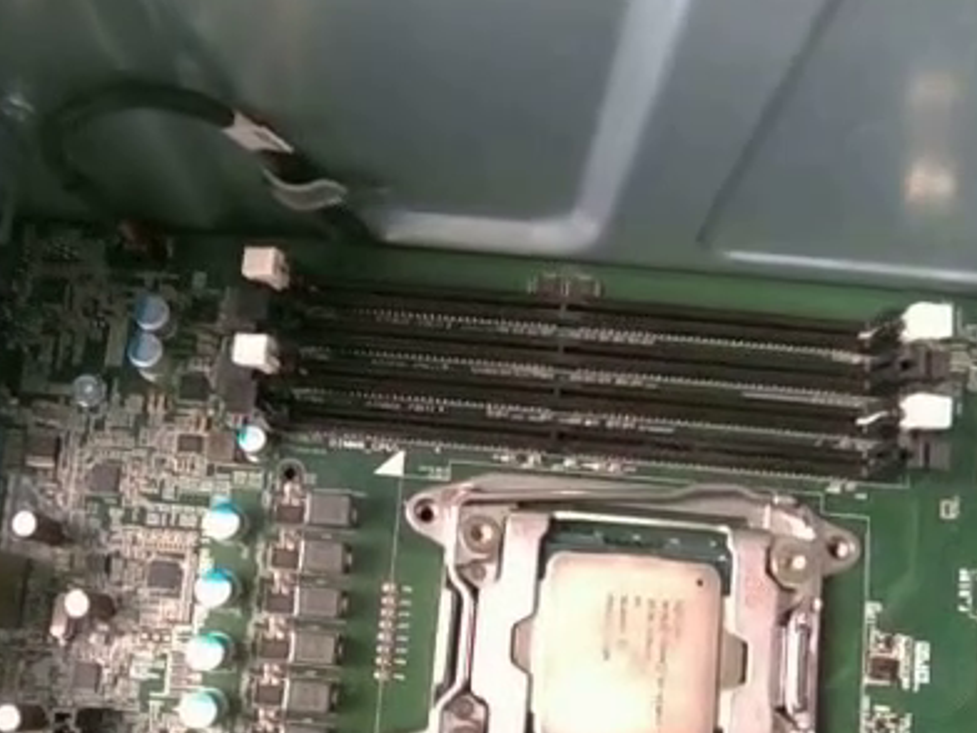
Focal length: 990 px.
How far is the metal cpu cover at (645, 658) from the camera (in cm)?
21.5
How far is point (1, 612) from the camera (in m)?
0.215
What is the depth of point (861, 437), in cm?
22.4
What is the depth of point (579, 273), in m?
0.235
